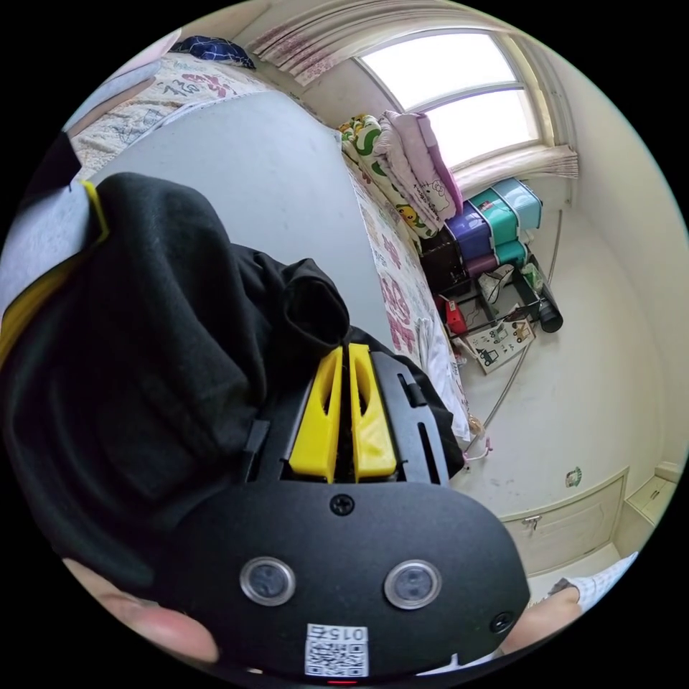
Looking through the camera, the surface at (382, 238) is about 71.4 cm away.
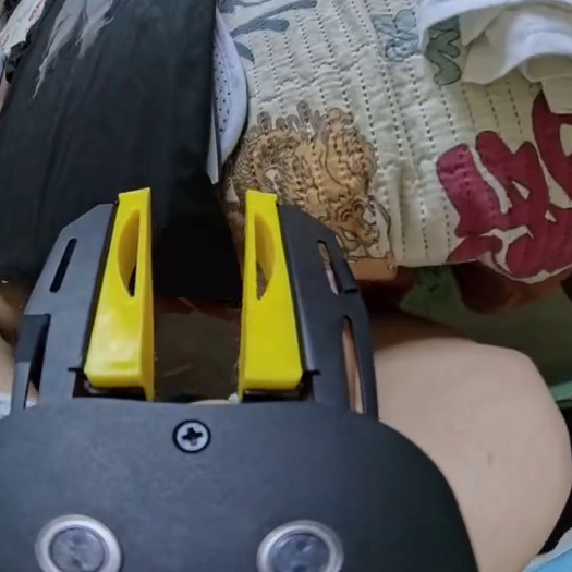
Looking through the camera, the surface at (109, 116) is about 23.6 cm away.
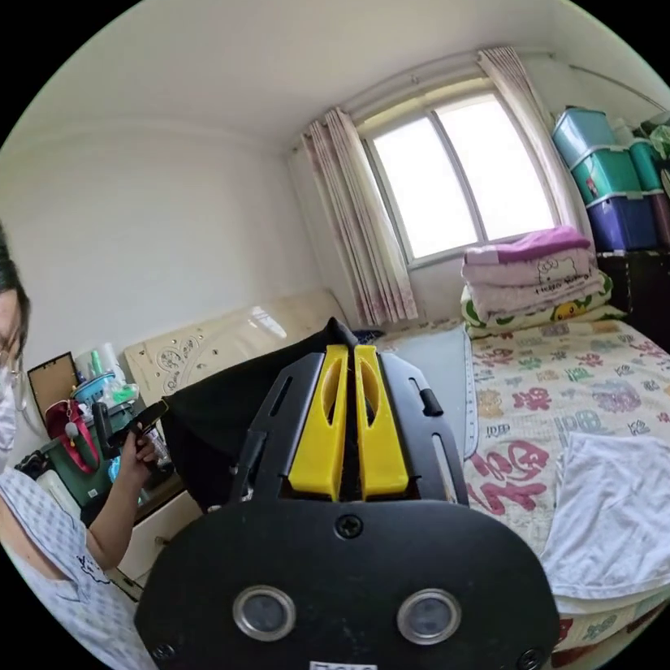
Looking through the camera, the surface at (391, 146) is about 208.5 cm away.
